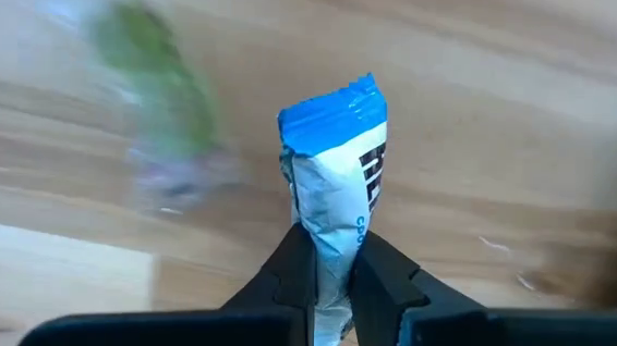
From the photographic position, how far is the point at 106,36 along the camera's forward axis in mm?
107

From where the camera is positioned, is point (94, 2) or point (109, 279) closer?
point (94, 2)

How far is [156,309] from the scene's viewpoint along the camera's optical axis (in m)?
0.143

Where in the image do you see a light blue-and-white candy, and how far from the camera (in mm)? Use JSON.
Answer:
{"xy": [331, 189], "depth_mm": 76}

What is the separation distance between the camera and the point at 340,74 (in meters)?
0.114

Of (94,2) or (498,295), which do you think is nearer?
(94,2)

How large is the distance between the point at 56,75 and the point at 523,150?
15.9 centimetres

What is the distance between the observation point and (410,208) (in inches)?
5.21

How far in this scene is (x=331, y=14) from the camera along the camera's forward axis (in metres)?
0.108

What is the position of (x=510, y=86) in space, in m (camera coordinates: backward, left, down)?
(-0.118, -0.067, -0.029)

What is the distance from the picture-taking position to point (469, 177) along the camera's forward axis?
0.423ft

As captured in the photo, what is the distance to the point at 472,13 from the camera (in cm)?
11.0

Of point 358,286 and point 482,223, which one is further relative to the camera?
point 482,223

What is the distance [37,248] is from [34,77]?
0.065m

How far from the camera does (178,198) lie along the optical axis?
0.127 m

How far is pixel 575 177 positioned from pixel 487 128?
0.041m

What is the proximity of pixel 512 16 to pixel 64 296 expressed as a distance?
19.2cm

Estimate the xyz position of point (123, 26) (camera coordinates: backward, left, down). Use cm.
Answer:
(-10.6, 5.6, -4.5)
